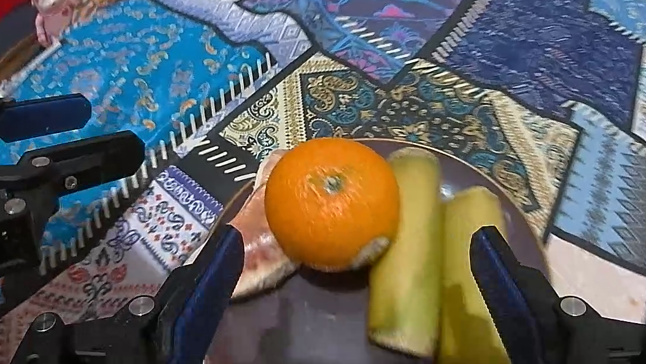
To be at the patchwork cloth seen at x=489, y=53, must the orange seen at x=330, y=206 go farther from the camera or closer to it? farther
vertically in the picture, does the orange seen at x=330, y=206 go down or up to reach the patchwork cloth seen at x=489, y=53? up
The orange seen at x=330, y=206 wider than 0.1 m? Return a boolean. false
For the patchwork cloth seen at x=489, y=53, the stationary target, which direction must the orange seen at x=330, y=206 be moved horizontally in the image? right
